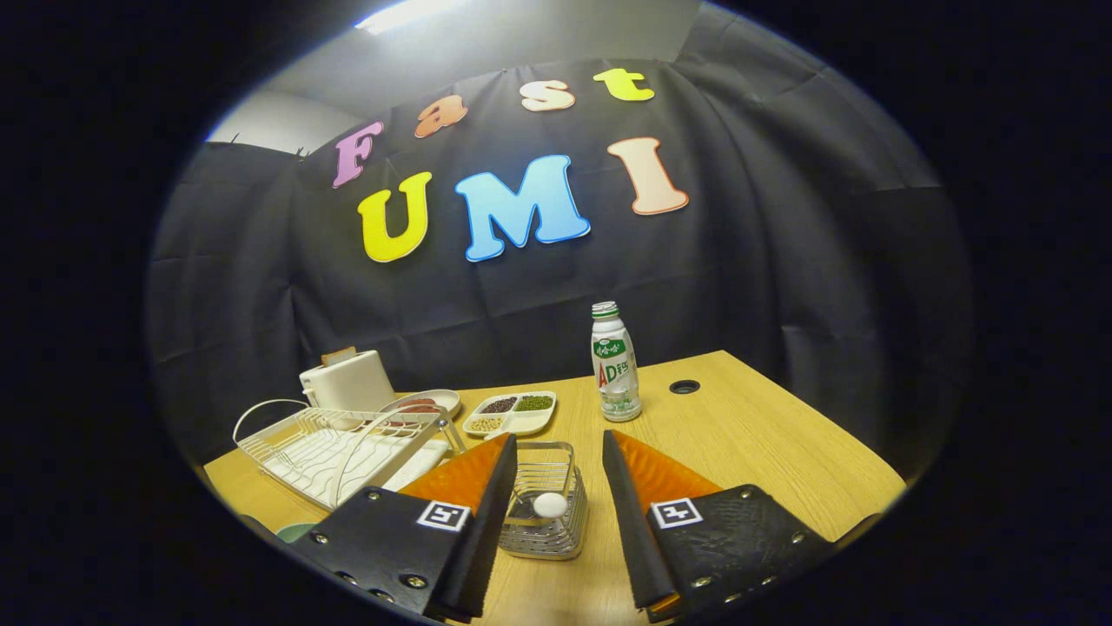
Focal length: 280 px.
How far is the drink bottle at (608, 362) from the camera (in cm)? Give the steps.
Actual span ≈ 5.9 cm
Endpoints: (593, 365), (635, 358)
Apparent span = √((635 − 593)² + (365 − 358)²) = 43 px
Depth = focal length × actual span / apparent span = 280 × 5.9 / 43 = 38.4 cm
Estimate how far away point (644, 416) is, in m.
0.39
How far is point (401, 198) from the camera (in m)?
0.70
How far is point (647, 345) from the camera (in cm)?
70.5
